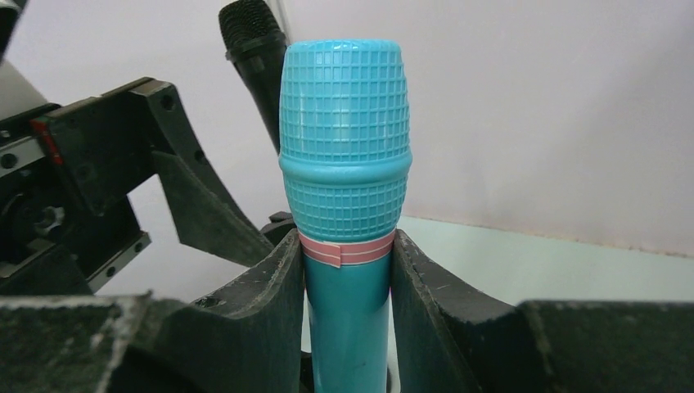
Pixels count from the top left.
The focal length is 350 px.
<question>what depth is the surface at (243,67) at
I need it in m. Roughly is fine.</question>
<answer>It's about 0.27 m away.</answer>
<question>Tell me if the surface at (72,27) is beyond 0.3 m from the camera. Write 1 for yes and 0 for no.</question>
<answer>1</answer>
<question>I need to know which is nearer the camera, the surface at (255,339) or the surface at (383,172).</question>
<answer>It looks like the surface at (255,339) is nearer.</answer>
<question>Estimate how far from the lens the surface at (324,157) is. I need it in m. Roughly is fine.</question>
<answer>The surface at (324,157) sits about 0.10 m away.</answer>
<question>Camera-to-surface at (429,311) range (m)? Roughly is fine.</question>
<answer>Roughly 0.07 m.</answer>
<question>Let me check the distance from the surface at (324,157) to the surface at (241,181). I need it in m. Roughly is fine.</question>
<answer>approx 0.72 m</answer>
<question>How far away from the viewer does the surface at (241,181) sit (m)? Roughly is fine.</question>
<answer>Estimated at 0.78 m.</answer>
